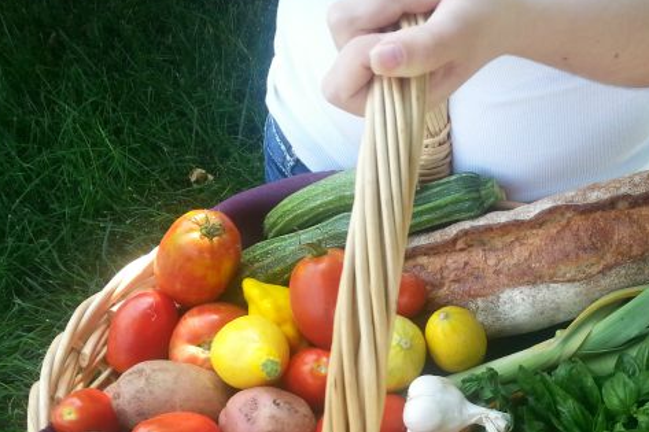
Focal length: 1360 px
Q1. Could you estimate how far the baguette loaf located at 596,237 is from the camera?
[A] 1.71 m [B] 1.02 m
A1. B

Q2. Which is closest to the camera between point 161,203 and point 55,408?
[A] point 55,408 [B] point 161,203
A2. A

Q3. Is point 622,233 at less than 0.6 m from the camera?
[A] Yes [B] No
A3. B

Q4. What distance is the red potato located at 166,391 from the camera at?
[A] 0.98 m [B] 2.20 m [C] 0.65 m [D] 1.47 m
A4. A

